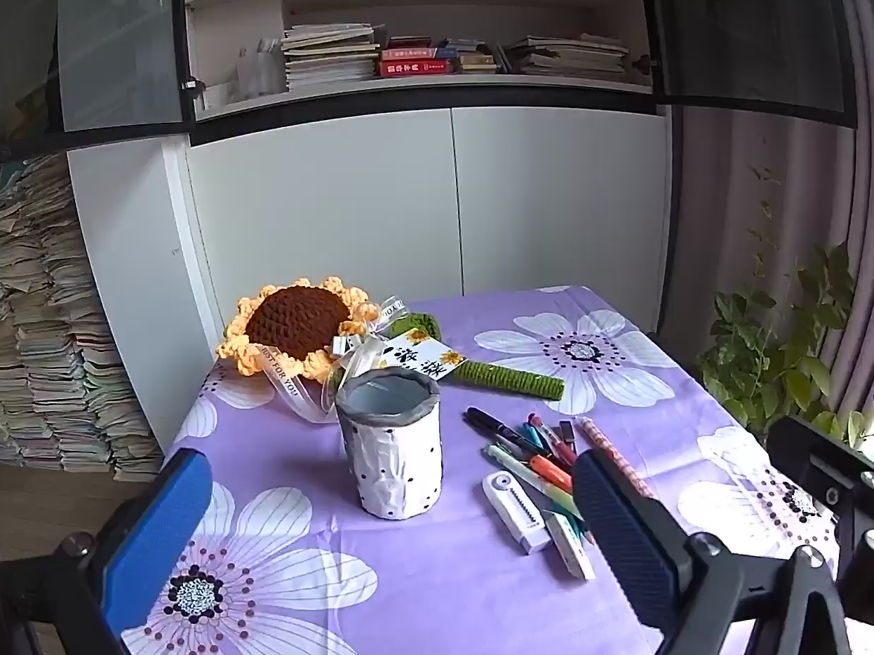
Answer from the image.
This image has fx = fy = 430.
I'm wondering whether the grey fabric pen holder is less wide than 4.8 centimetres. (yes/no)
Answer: No
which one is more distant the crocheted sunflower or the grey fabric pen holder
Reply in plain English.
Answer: It would be the crocheted sunflower.
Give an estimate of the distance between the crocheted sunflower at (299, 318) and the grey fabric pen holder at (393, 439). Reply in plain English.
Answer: Around 26.3 centimetres, point to point.
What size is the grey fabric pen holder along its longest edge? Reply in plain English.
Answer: Probably 11.5 centimetres.
